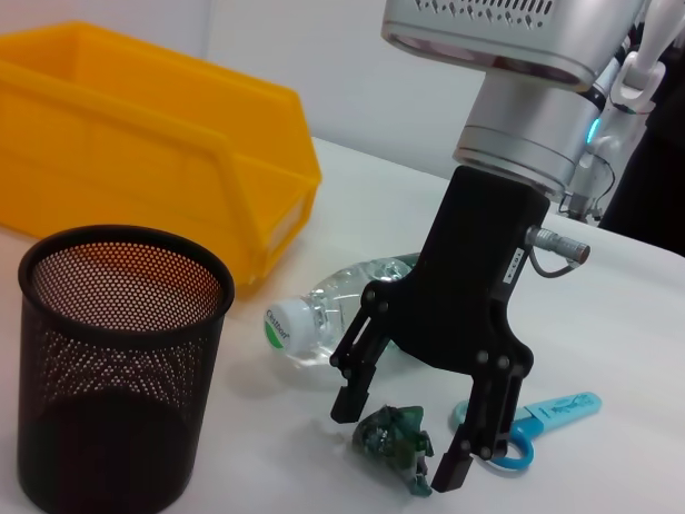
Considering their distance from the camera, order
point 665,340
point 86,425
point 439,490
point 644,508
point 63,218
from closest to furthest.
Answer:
point 86,425
point 439,490
point 644,508
point 63,218
point 665,340

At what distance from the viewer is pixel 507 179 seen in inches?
11.54

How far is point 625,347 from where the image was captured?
0.54 metres

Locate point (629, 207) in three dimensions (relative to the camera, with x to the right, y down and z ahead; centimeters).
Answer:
(46.2, -8.0, 110.4)

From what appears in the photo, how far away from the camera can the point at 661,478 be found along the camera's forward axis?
40.6 centimetres

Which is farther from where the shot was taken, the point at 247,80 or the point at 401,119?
the point at 401,119

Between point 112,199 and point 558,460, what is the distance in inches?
12.30

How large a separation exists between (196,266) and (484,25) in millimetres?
156

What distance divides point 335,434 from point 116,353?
16.0 cm

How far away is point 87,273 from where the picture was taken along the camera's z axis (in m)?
0.30

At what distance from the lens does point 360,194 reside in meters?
0.67

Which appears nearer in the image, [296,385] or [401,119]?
[296,385]

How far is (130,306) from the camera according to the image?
314 mm

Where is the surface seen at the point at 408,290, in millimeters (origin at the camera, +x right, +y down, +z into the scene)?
(31, 16, 315)

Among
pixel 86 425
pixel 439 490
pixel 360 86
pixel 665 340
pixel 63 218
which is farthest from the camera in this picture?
pixel 360 86

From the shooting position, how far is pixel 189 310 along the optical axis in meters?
0.31

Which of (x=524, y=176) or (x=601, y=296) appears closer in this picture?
(x=524, y=176)

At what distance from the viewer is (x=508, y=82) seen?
0.965ft

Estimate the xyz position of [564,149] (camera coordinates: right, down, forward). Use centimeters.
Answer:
(9.5, -4.6, 29.5)

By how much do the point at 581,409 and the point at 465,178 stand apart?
0.21m

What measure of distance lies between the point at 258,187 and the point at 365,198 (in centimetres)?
16.8

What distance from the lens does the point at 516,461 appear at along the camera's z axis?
38.0cm

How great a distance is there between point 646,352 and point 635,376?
0.04 metres
